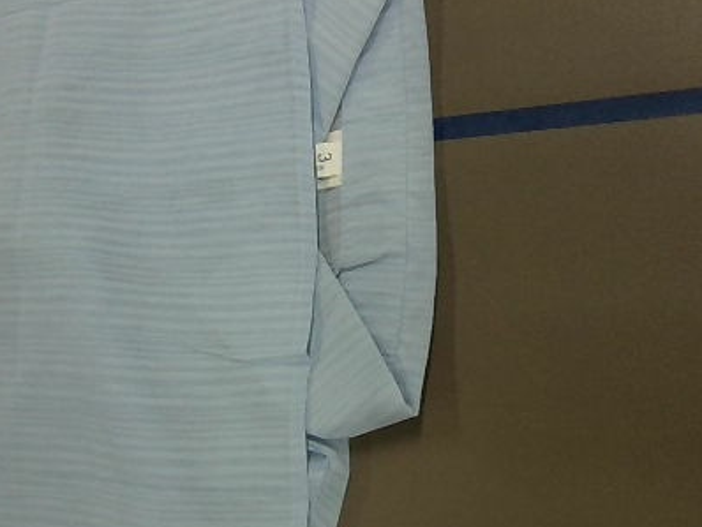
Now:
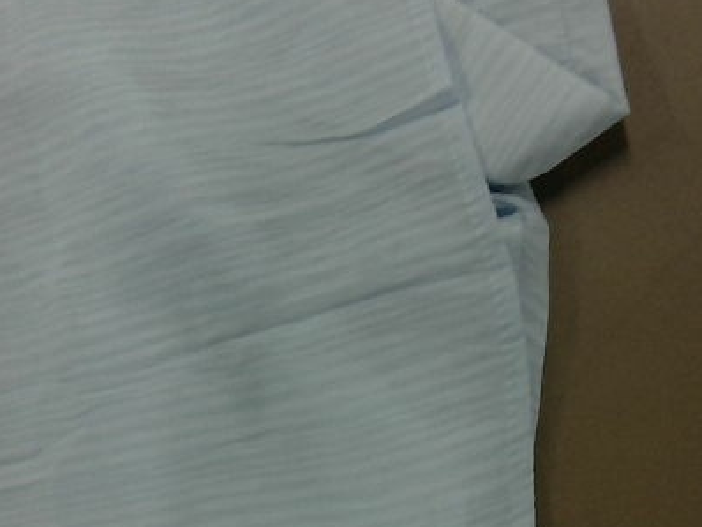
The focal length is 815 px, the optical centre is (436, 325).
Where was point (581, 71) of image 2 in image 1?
[397, 369]
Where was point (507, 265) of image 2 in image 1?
[305, 499]
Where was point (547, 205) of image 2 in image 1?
[354, 456]
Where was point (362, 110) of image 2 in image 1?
[244, 343]
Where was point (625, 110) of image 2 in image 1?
[414, 412]
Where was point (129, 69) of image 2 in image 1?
[98, 251]
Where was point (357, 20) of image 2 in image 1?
[258, 272]
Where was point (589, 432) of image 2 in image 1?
out of view
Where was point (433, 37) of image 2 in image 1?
[304, 306]
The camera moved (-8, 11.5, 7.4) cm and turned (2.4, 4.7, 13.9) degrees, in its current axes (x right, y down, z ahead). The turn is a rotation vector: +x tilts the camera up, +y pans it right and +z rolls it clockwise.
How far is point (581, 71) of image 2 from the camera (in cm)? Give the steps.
Match in image 1: (397, 369)
Lens distortion: small
With the camera's turn undone = (397, 369) rotated by (-2.4, -4.7, -13.9) degrees = (346, 420)
Parallax in y = 420 − 71 = 349 px
Pixels from centre = 420 − 325 = 95 px
Depth = (focal length × move down − pixels from centre × move ahead) ÷ parallax = (815 × 11.5 − 95 × 7.4) ÷ 349 = (9372.5 − 703) ÷ 349 = 8669.5 ÷ 349 = 24.8 cm
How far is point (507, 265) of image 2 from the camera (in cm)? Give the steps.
Match in image 1: (305, 499)
Lens distortion: small
With the camera's turn undone = (305, 499) rotated by (-2.4, -4.7, -13.9) degrees = (286, 573)
Parallax in y = 573 − 265 = 308 px
Pixels from centre = 573 − 325 = 248 px
Depth = (focal length × move down − pixels from centre × move ahead) ÷ parallax = (815 × 11.5 − 248 × 7.4) ÷ 308 = (9372.5 − 1835.2) ÷ 308 = 7537.3 ÷ 308 = 24.5 cm
